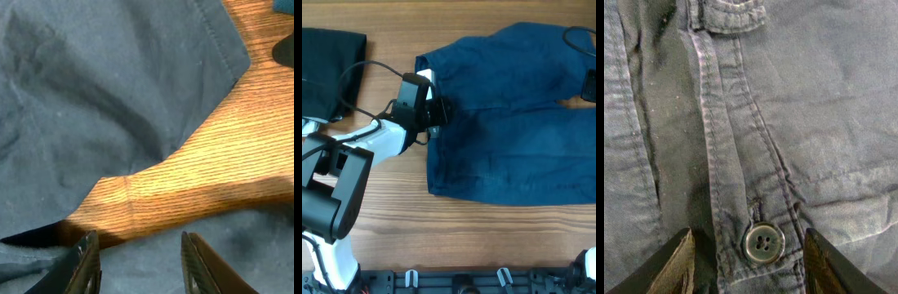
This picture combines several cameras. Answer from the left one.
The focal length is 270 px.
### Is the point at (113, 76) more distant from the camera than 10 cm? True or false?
True.

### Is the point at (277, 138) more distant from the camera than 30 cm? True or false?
False.

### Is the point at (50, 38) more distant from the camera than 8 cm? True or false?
True.

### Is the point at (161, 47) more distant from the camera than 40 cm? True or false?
False.

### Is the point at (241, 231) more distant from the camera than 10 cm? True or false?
True.

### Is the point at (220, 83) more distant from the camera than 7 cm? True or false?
True.

